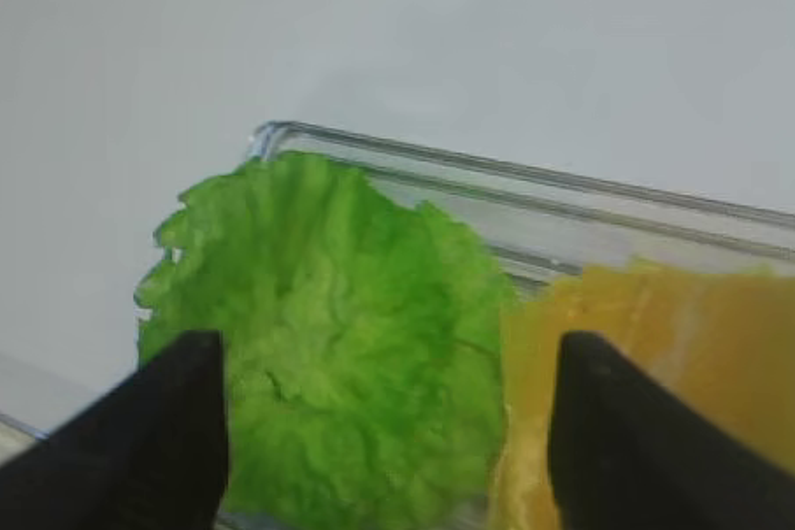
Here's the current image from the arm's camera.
Would pushing the cheese @ (702, 369) to the left, as seen from the camera, move it toward the lettuce @ (334, 369)?
yes
One statement says the cheese @ (702, 369) is right of the image centre; another says it is left. Which should be accepted, the second or the first?
the first
